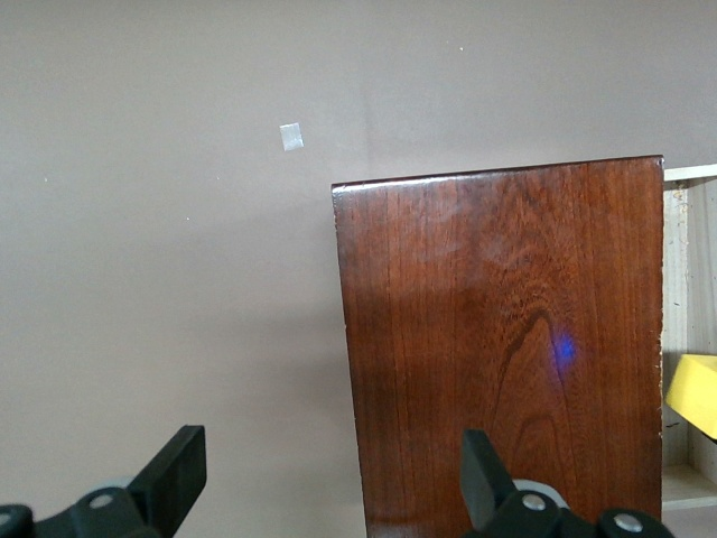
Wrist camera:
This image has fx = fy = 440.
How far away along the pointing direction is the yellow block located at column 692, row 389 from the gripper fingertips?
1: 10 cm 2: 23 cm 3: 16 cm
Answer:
2
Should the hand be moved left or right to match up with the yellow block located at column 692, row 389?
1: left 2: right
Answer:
2
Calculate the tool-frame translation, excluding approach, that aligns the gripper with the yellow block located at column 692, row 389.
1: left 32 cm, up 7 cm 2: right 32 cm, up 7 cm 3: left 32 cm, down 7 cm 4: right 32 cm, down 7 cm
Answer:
4
